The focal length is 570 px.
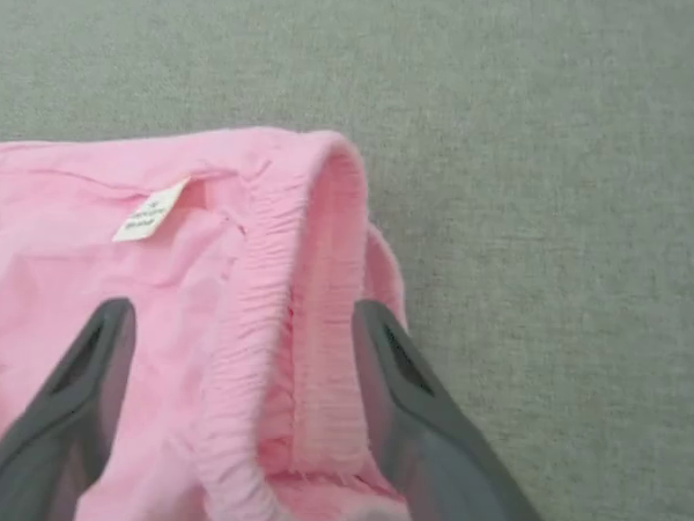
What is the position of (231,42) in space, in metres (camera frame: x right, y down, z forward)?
(-0.057, -0.109, 0.277)

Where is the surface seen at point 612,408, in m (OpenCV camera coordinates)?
(0.074, 0.042, 0.176)

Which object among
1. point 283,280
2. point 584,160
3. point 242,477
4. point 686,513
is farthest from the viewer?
point 584,160

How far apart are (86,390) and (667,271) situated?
0.175m

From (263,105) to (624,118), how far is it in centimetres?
13.9

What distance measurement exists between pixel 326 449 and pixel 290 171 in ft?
0.237

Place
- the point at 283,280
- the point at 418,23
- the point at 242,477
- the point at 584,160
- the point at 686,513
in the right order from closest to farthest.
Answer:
the point at 242,477 < the point at 283,280 < the point at 686,513 < the point at 584,160 < the point at 418,23

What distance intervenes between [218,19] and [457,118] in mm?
145

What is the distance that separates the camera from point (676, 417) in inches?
6.80

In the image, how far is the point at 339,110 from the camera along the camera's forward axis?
0.240m

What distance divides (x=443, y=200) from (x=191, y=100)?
0.128m

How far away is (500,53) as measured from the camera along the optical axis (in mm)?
244

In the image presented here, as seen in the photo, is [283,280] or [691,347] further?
[691,347]

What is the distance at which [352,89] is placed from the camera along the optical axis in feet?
0.804

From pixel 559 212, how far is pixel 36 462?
180 millimetres

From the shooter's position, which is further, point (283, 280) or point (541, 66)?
point (541, 66)

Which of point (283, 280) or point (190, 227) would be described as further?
point (190, 227)

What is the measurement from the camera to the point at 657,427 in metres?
0.172

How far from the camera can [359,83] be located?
0.809 feet

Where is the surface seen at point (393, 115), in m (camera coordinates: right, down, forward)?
(0.018, -0.058, 0.235)

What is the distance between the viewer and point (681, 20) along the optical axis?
24.0cm

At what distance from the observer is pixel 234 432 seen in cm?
11.8

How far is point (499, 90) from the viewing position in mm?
233
